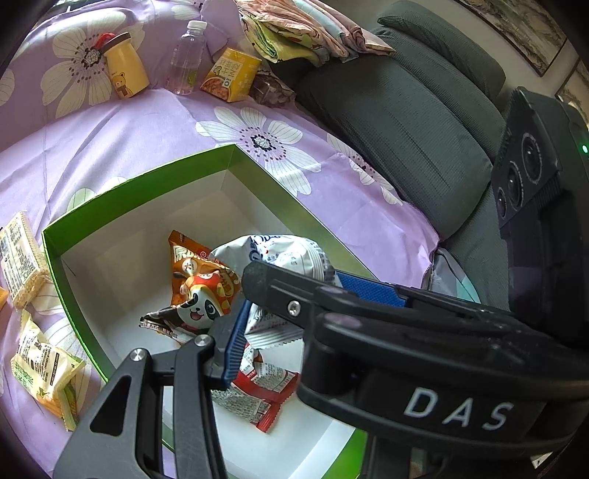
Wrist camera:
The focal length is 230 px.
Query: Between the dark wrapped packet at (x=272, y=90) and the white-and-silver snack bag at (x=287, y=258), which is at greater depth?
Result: the dark wrapped packet
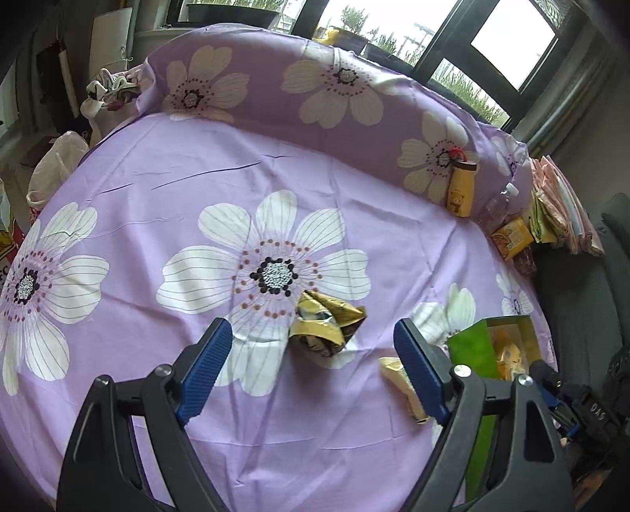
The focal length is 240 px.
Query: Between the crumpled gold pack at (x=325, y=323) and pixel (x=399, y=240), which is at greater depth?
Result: pixel (x=399, y=240)
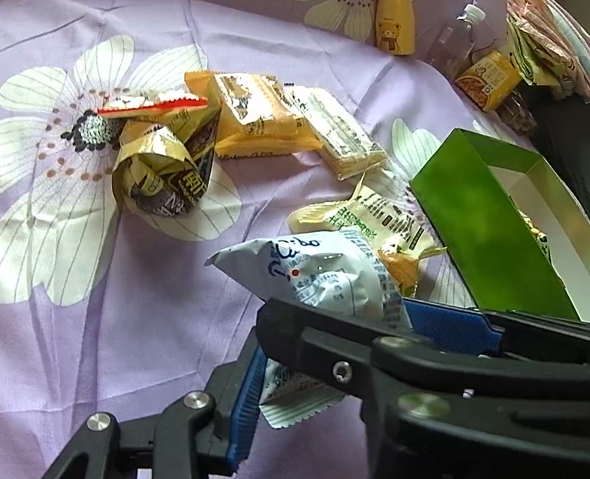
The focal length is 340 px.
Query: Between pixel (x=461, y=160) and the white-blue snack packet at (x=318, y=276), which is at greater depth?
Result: pixel (x=461, y=160)
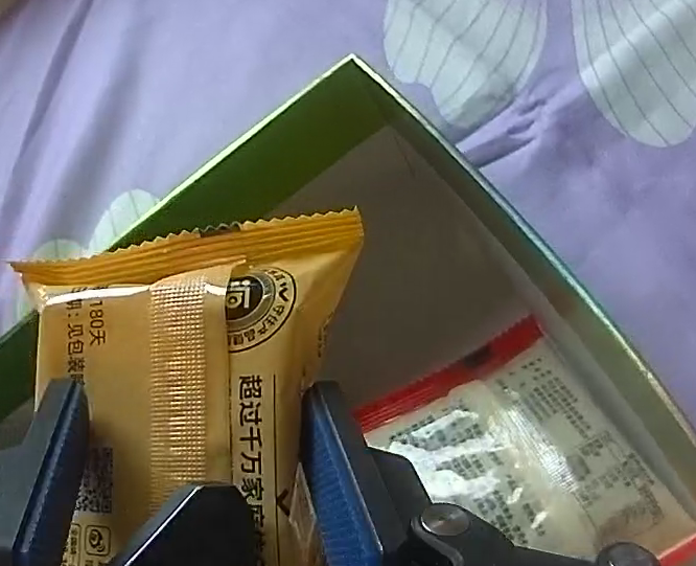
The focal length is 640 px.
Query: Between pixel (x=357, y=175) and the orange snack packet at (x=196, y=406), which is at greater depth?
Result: pixel (x=357, y=175)
